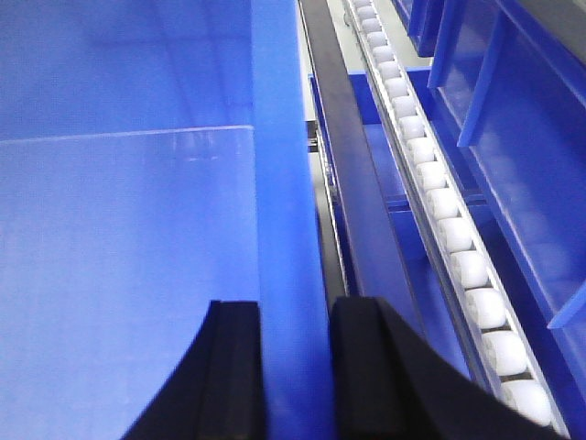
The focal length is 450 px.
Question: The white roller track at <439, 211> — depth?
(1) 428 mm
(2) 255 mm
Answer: 1

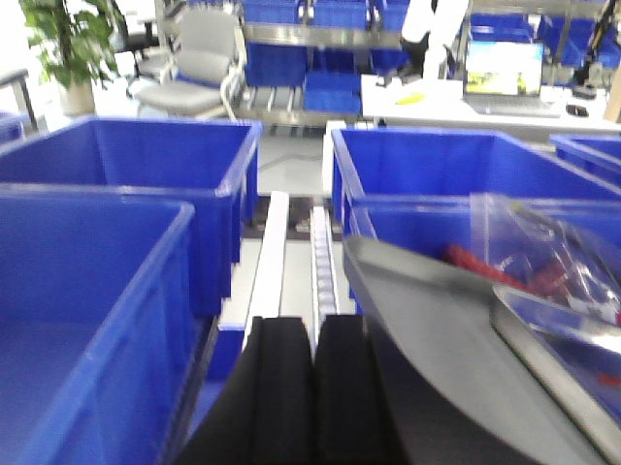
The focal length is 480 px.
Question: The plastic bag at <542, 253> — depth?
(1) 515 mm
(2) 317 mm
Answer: 1

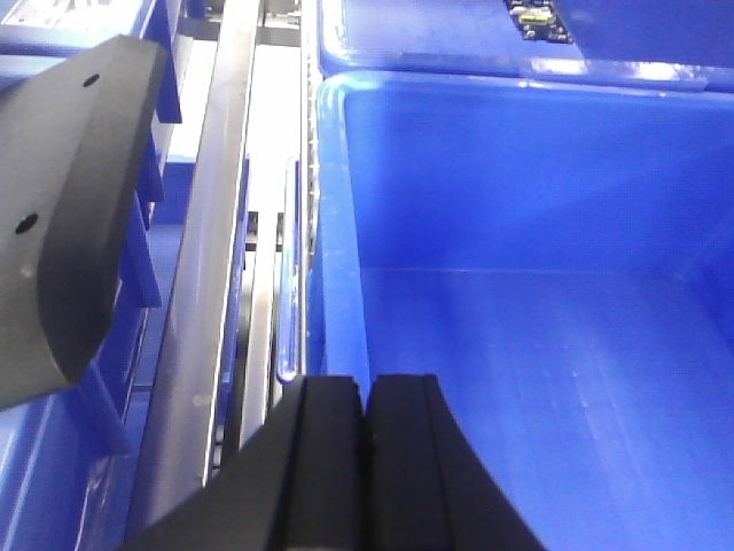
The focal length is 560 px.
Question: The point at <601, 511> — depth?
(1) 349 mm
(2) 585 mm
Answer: 1

